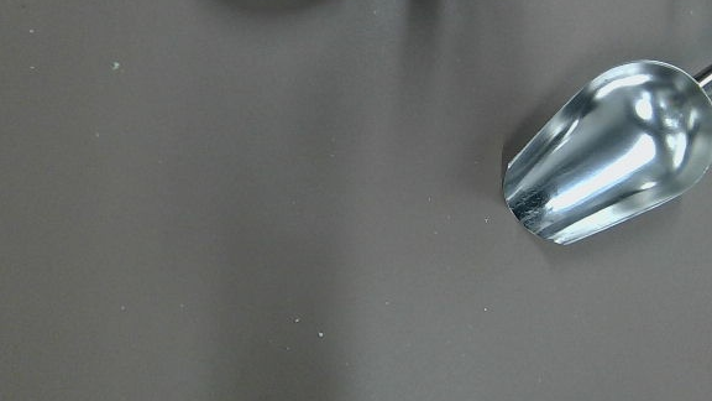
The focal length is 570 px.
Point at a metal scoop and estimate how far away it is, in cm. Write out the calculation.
Pixel: (631, 142)
Opposite edges: (627, 64), (689, 188)
Apparent span = sqrt((689 - 627)^2 + (188 - 64)^2) = 139 px
True span: about 9.4 cm
Distance from the camera = focal length * true span / apparent span = 570 * 9.4 / 139 = 38.5 cm
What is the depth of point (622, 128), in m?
0.401
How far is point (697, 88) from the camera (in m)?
0.388
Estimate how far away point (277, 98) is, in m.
0.425
